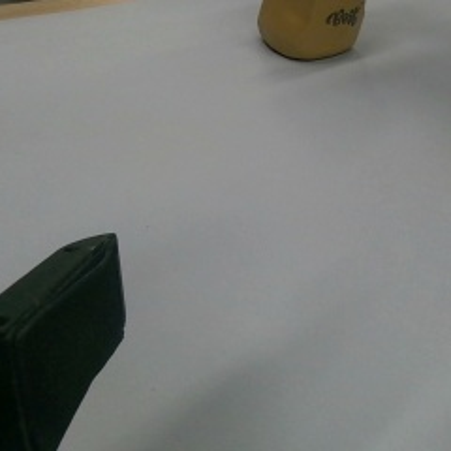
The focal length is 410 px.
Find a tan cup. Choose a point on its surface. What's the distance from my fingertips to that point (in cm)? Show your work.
Where the fingertips would meet: pixel (300, 248), depth ~ 11.2 cm
Tan cup: pixel (309, 27), depth ~ 29.8 cm
Ahead = object depth - fingertip depth = 29.8 - 11.2 = 18.6 cm
Right of the fingertips ~ 2.4 cm
Down from the fingertips ~ -15.2 cm
Distance = sqrt(ahead**2 + right**2 + down**2) = sqrt(18.6**2 + 2.4**2 + (-15.2)**2) = 24.1 cm
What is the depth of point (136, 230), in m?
0.18
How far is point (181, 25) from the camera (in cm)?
35.0
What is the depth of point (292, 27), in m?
0.30
